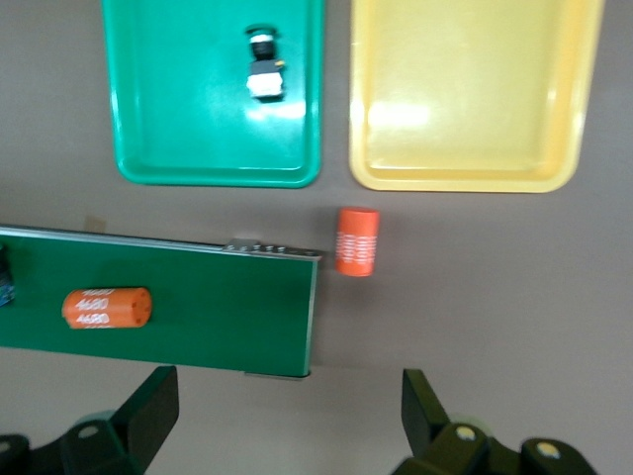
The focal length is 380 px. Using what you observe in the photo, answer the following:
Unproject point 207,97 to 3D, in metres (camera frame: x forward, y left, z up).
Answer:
(0.473, 0.139, 0.176)

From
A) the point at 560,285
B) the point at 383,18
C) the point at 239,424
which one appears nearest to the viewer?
the point at 383,18

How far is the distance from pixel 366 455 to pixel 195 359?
300 millimetres

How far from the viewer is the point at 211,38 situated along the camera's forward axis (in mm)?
458

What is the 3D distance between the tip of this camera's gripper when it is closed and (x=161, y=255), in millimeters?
332

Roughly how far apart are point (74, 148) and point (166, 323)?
25.8cm

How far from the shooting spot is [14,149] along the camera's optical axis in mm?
496

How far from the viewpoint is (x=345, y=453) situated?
56.9cm

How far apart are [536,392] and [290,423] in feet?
1.163

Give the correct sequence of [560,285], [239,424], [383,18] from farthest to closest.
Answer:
1. [239,424]
2. [560,285]
3. [383,18]

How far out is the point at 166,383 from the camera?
139 mm

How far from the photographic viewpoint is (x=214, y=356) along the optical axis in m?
0.468

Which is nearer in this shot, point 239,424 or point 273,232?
point 273,232

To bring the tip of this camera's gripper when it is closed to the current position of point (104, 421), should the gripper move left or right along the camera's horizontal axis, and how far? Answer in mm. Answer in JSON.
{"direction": "left", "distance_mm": 52}

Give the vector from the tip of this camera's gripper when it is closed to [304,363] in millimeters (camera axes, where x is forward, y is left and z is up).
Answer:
(308, 8, -94)

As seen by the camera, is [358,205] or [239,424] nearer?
[358,205]

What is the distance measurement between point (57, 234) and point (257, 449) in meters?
0.410

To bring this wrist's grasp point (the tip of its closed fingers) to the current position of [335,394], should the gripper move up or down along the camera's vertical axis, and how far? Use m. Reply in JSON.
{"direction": "down", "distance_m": 0.164}

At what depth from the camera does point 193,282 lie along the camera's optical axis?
450 millimetres

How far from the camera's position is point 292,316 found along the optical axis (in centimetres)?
45.9

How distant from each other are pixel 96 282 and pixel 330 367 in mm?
323

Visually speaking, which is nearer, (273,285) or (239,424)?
(273,285)

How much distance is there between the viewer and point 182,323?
46.1 cm

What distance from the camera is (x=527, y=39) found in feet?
1.451

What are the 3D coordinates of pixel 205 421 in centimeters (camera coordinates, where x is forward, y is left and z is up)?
(56.7, 17.0, -27.1)

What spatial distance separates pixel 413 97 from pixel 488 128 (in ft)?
0.325

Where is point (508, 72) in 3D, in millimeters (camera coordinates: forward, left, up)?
(451, -226, 198)
